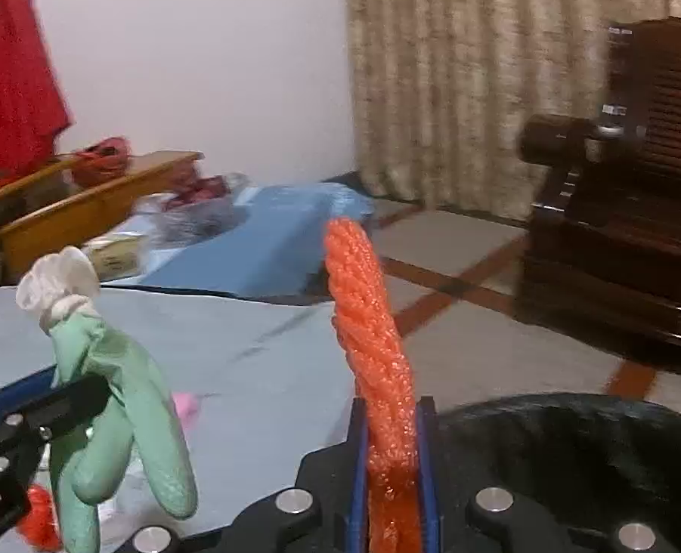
The distance from the camera to the point at column 83, row 430 is 0.16 m.
The distance from the camera to the point at column 168, row 419 is 0.17 m.
Comparing the point at column 190, row 8 with the point at column 402, row 511, the nearer to the camera is the point at column 402, row 511.
The estimated distance from the point at column 83, row 430 to the point at column 402, row 511 is 0.13 m.
In this image, the depth of the point at column 197, row 334 is roughly 0.58 m.
Measured from the camera, the closer of the point at column 255, row 91 and the point at column 201, row 272 is the point at column 201, row 272.
From the point at column 255, row 91 to the point at column 201, row 272 it is 1.70 m.
